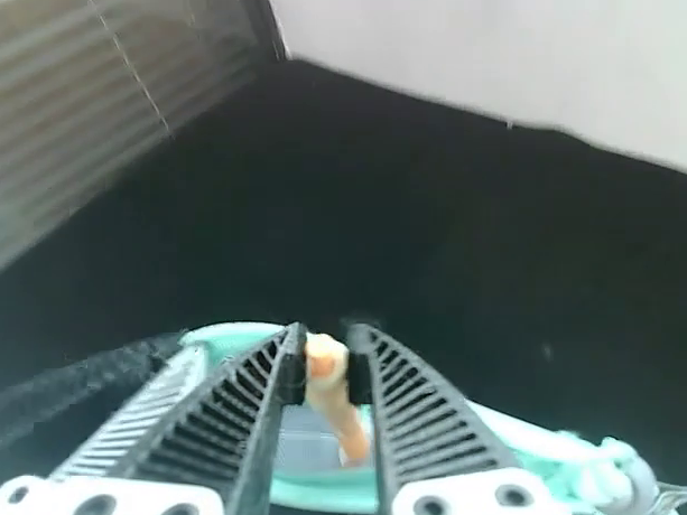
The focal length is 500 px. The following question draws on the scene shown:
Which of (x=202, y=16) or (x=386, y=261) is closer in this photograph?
(x=386, y=261)

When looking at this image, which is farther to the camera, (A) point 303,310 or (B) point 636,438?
(A) point 303,310

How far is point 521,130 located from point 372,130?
15.3cm

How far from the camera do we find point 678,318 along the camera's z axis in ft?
1.116

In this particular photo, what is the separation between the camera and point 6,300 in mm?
511

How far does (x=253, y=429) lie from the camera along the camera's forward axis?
0.325 ft

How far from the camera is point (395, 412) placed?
100mm

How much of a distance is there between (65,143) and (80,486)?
0.572 metres

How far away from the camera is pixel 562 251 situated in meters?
0.396

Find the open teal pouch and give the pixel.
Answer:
(508,432)

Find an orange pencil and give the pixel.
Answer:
(341,411)

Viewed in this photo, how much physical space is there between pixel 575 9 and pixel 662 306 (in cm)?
22.3

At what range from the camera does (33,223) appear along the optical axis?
22.07 inches

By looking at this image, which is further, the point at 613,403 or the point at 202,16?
the point at 202,16

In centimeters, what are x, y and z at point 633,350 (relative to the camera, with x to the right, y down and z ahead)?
(19.3, 6.2, 33.5)

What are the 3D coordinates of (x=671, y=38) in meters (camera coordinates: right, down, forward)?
(0.223, -0.149, 0.340)

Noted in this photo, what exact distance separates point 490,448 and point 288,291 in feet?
1.173

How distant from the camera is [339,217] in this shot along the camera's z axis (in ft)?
1.575

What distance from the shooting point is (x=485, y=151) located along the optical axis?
0.484 m
